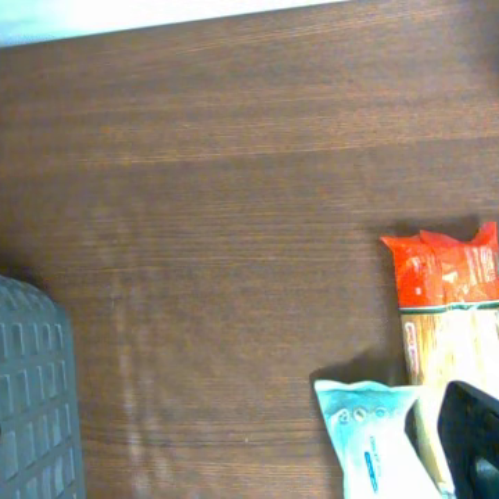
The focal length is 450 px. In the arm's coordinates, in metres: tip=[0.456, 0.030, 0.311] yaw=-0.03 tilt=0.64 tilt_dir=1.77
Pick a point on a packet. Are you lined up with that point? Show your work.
Packet: at (363, 406)
Where the gripper would land if lowered straight down: (280, 344)
Offset right in the picture ≈ 0.068 m
Offset up in the picture ≈ -0.048 m
Picture right, in the arm's axes = (cos(yaw), sin(yaw)) = (cos(-0.03), sin(-0.03)) = (1.000, -0.030)
Picture up, in the arm's axes = (-sin(yaw), cos(yaw)) = (0.030, 1.000)
Move = offset right × picture right + offset up × picture up = 0.068 × (1.000, -0.030) + (-0.048) × (0.030, 1.000) = (0.067, -0.050) m
Target = tip + move = (0.456, 0.030) + (0.067, -0.050) = (0.523, -0.020) m
Distance to move = √(0.067² + (-0.050)²) = 0.084 m
Lined up (within 0.02 m)? 0.084 ≥ 0.02, so no
